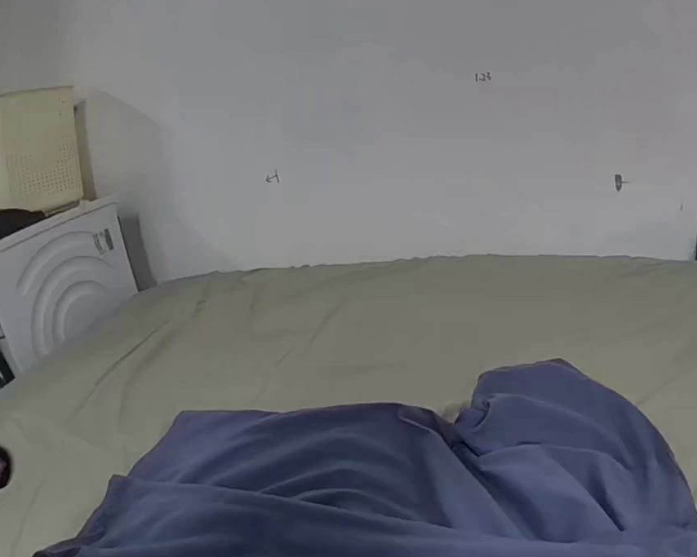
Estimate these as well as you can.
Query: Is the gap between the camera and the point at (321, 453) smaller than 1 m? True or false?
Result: true
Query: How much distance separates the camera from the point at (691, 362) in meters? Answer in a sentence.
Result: The depth is 0.47 m.
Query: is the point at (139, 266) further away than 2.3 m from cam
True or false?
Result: false
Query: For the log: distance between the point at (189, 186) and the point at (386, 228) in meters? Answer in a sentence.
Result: That's roughly 0.72 m.
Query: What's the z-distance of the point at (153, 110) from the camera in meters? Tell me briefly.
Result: Around 1.55 m.
